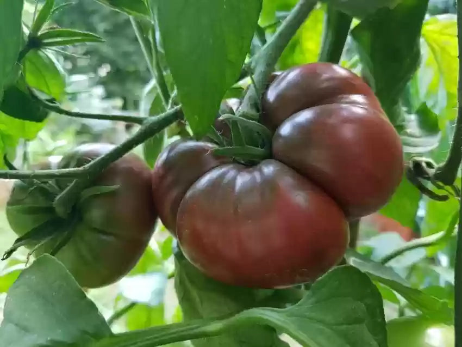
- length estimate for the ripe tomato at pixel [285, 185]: 0.10 meters.
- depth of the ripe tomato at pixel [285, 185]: 0.36 meters.
